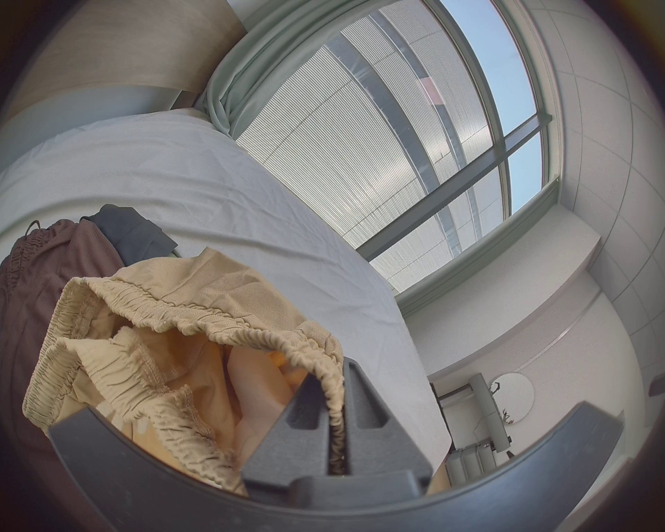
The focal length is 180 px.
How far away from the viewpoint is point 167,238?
0.239 metres

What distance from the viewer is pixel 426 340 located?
6.111 ft

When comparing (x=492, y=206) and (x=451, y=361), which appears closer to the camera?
(x=492, y=206)

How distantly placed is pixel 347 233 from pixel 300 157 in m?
0.692

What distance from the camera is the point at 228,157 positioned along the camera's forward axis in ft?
2.081

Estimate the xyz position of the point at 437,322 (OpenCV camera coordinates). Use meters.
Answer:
(1.253, 0.662, 1.876)

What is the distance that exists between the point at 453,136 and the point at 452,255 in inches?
46.72

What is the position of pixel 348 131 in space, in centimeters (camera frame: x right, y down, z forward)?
(10.5, -82.0, 93.4)

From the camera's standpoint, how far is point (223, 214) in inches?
17.09

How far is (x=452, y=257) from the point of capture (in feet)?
5.748

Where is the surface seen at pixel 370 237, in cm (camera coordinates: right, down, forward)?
(33.7, -25.3, 153.4)

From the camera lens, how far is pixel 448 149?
1072 millimetres

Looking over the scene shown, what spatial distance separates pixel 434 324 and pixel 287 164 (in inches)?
85.62

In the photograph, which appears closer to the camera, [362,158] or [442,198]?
[362,158]

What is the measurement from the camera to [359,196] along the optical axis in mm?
1258

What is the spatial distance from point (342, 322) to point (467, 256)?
1719mm

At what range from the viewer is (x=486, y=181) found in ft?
3.963

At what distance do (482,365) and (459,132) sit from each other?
8.683 ft

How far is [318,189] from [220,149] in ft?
2.234

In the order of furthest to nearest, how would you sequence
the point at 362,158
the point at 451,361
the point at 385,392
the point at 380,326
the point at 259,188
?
the point at 451,361
the point at 362,158
the point at 380,326
the point at 259,188
the point at 385,392

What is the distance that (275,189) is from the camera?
84.6 cm

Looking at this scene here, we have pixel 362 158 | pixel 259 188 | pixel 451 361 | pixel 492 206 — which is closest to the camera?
pixel 259 188

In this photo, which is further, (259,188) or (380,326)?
(380,326)
